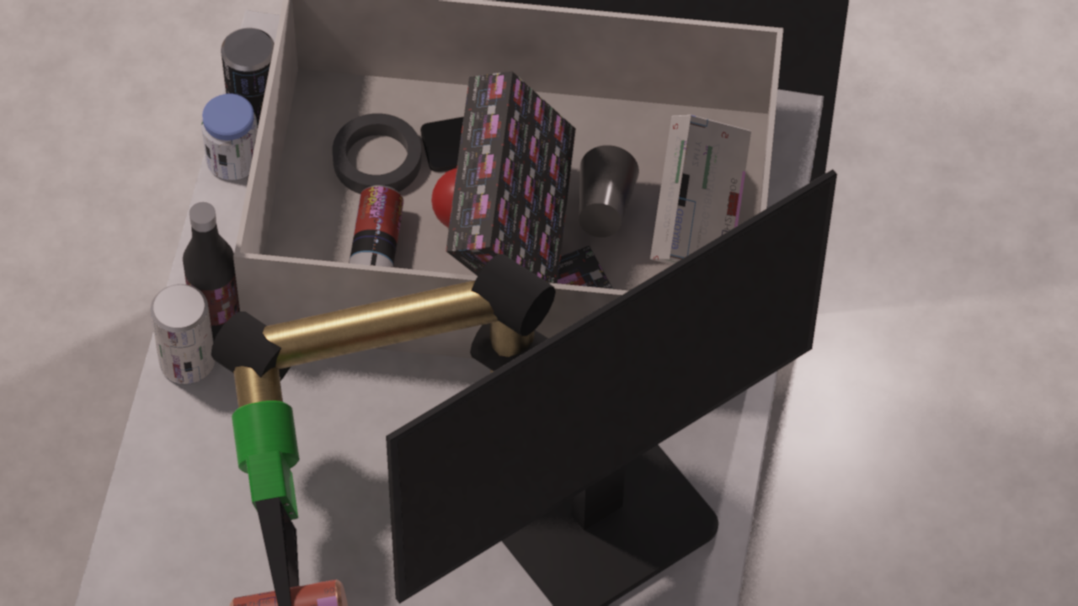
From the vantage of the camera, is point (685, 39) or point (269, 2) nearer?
point (685, 39)

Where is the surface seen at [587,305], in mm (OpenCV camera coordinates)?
(55, 2, 3877)

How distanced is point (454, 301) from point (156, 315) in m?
0.392

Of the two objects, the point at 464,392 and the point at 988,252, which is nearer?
the point at 464,392

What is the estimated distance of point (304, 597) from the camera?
11.969ft

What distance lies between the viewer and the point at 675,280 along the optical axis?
351.8cm

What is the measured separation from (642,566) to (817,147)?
104.7cm

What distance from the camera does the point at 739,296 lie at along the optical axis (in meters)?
3.643

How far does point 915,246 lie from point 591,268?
1.224 meters

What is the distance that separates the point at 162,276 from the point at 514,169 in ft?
4.263

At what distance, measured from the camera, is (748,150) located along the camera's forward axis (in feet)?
13.136

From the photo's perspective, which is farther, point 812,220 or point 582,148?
point 582,148

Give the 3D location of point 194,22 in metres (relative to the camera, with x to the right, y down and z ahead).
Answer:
(-0.544, -0.444, 5.364)

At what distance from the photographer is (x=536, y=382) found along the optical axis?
349.4 centimetres

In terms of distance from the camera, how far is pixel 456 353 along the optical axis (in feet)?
13.114

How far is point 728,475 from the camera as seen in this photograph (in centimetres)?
392.0

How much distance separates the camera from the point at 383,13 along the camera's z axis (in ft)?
13.485
